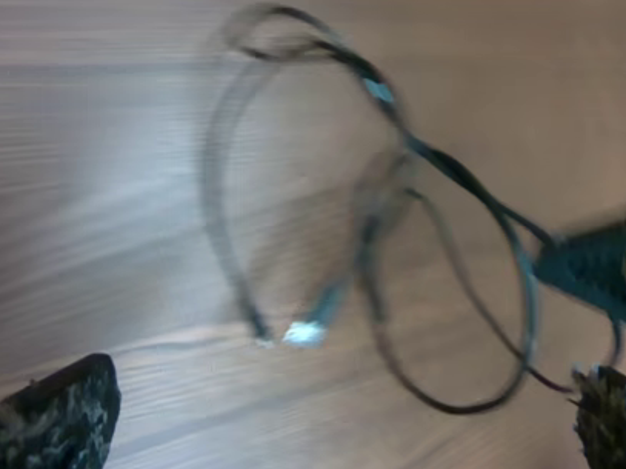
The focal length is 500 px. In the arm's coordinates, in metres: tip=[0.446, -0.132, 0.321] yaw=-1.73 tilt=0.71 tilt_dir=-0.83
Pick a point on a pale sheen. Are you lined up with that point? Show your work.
Pale sheen: at (63, 133)
Spot straight below the gripper: (150, 281)
Error right in the image ≈ -0.064 m
Error up in the image ≈ 0.108 m
Image right, in the arm's axes = (cos(yaw), sin(yaw)) = (cos(-1.73), sin(-1.73)) = (-0.159, -0.987)
Image up, in the arm's axes = (-sin(yaw), cos(yaw)) = (0.987, -0.159)
Move = error right · image right + error up · image up = -0.064 · (-0.159, -0.987) + 0.108 · (0.987, -0.159) = (0.117, 0.046) m
New position = tip + move = (0.446, -0.132) + (0.117, 0.046) = (0.563, -0.086) m
Length of the move = √(0.117² + 0.046²) = 0.126 m
Lined up (within 0.02 m)? 0.126 ≥ 0.02, so no
